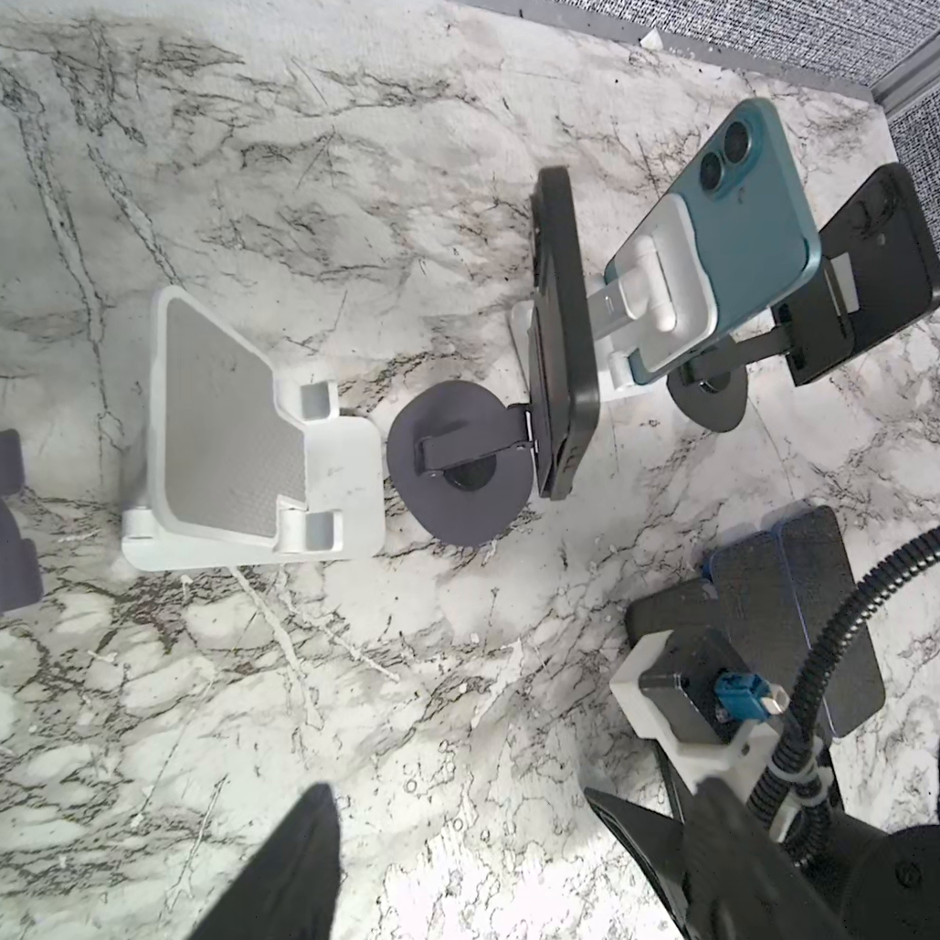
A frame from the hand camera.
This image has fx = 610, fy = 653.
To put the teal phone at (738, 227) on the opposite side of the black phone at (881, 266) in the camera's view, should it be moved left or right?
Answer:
right
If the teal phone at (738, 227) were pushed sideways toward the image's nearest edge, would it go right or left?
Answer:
right
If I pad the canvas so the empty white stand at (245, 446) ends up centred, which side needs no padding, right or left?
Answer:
right
